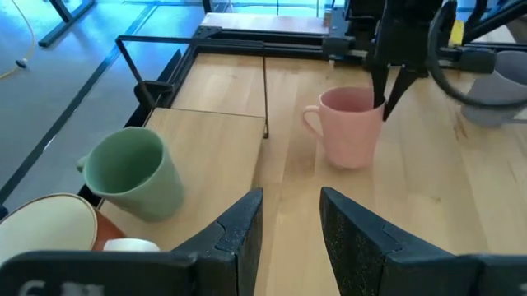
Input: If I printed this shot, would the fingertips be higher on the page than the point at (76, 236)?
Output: Yes.
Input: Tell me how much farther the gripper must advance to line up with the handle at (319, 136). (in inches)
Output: 12.1 in or so.
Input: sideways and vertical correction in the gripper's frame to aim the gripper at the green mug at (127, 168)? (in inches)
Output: Move 7.2 in left and 3.1 in down.
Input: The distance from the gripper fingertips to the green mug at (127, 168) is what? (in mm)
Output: Close to 287 mm.
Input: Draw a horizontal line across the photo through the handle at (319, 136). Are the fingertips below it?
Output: Yes.
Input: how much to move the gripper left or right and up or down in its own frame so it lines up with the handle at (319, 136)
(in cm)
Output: Move 7.3 cm right and 6.7 cm down.
